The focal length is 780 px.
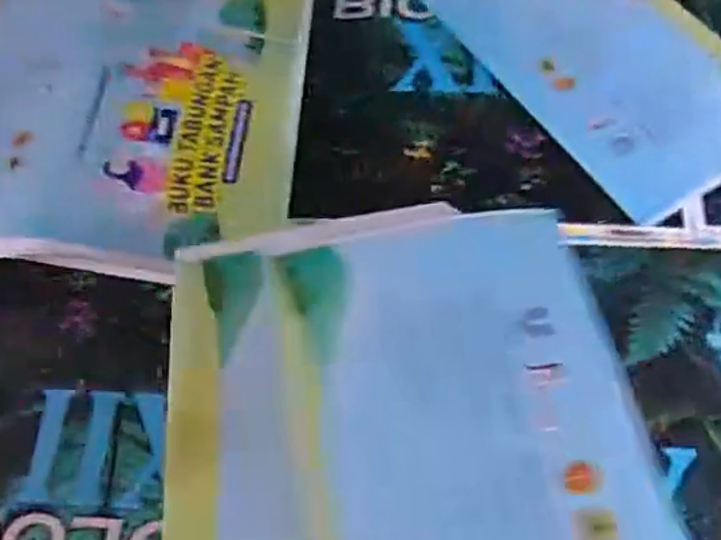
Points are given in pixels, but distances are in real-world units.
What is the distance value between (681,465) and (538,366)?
13.6 centimetres

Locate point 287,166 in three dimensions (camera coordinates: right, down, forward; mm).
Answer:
(-39, -55, 416)

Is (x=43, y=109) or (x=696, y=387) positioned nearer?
(x=696, y=387)

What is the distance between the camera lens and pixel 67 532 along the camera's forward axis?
0.338 metres

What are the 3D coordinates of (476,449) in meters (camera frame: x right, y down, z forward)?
(0.036, 0.055, 0.240)

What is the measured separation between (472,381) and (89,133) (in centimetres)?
25.3

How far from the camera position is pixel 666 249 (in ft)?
1.302

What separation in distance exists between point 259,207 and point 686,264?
0.218m

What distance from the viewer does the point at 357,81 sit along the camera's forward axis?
1.504 feet

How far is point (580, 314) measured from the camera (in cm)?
26.0

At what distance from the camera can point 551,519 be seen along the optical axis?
0.228m

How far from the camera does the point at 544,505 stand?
9.07 inches

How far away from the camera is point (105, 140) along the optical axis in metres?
0.396

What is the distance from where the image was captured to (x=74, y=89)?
1.337 feet

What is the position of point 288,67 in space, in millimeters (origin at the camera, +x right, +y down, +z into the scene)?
(-41, -115, 441)

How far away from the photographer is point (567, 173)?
415mm

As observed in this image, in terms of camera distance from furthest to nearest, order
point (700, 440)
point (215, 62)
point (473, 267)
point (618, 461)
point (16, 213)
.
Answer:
1. point (215, 62)
2. point (16, 213)
3. point (700, 440)
4. point (473, 267)
5. point (618, 461)

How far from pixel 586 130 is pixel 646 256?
76 mm

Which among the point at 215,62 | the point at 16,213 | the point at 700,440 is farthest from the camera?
the point at 215,62

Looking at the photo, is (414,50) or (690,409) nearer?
(690,409)

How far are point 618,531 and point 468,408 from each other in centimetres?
5.5

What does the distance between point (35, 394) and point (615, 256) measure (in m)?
0.291

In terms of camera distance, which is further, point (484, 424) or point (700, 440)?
point (700, 440)
